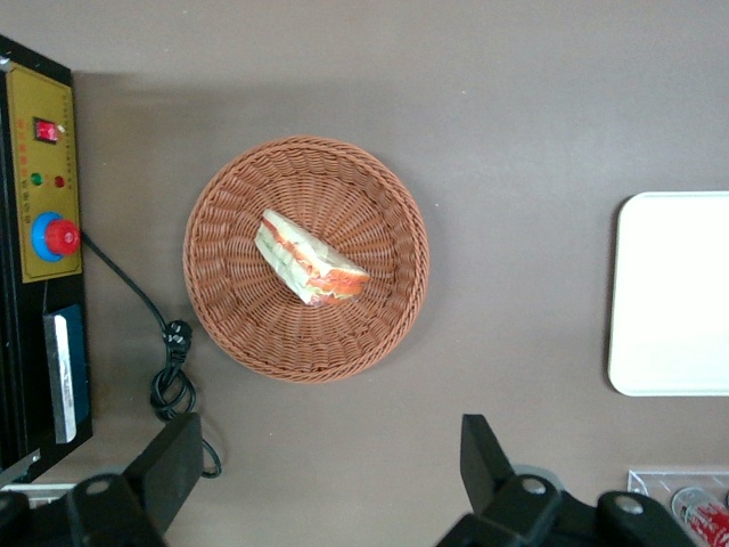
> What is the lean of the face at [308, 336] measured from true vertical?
83 degrees
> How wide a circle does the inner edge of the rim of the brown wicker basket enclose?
273mm
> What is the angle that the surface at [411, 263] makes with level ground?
59 degrees
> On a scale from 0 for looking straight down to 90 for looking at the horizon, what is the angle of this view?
7 degrees
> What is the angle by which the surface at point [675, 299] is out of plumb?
90 degrees
